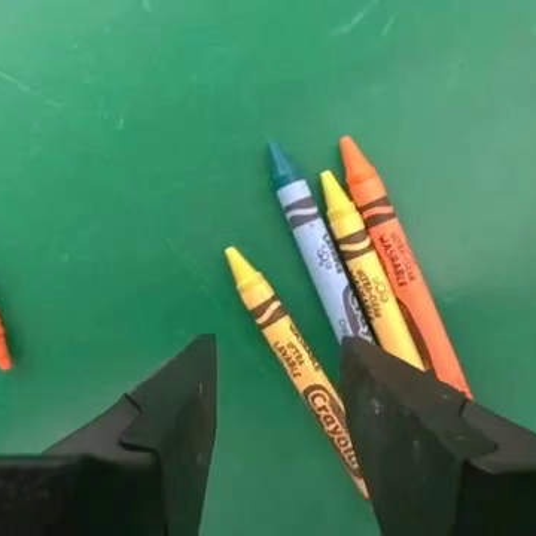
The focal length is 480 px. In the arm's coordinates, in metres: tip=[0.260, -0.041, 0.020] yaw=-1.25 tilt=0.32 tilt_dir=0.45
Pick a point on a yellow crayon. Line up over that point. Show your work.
Yellow crayon: at (280, 335)
Where the gripper would land: (277, 340)
Offset right in the picture ≈ 0.000 m
Offset up in the picture ≈ 0.001 m
Picture right, in the arm's axes = (cos(yaw), sin(yaw)) = (cos(-1.25), sin(-1.25)) = (0.315, -0.949)
Picture up, in the arm's axes = (-sin(yaw), cos(yaw)) = (0.949, 0.315)
Move = offset right × picture right + offset up × picture up = 0.000 × (0.315, -0.949) + 0.001 × (0.949, 0.315) = (0.001, 0.000) m
New position = tip + move = (0.260, -0.041) + (0.001, 0.000) = (0.261, -0.041) m
Length of the move = √(0.001² + 0.000²) = 0.001 m
Lined up already (within 0.02 m)? 0.001 < 0.02, so yes
